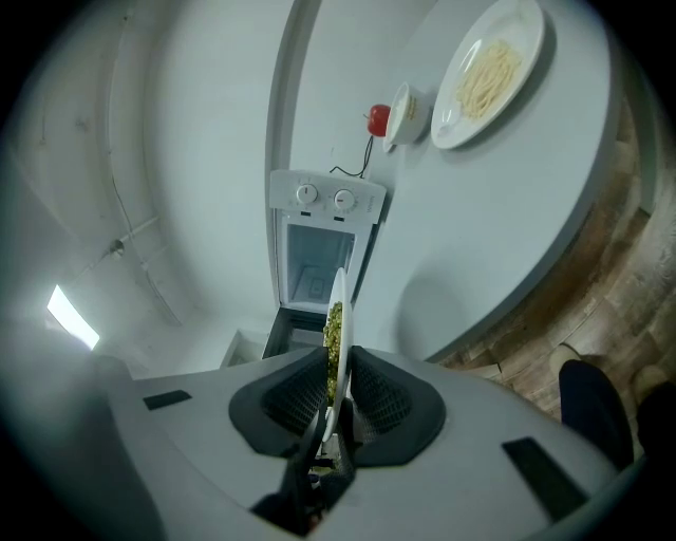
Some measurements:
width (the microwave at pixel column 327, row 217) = 242 mm.
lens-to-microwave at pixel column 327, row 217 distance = 366 mm.
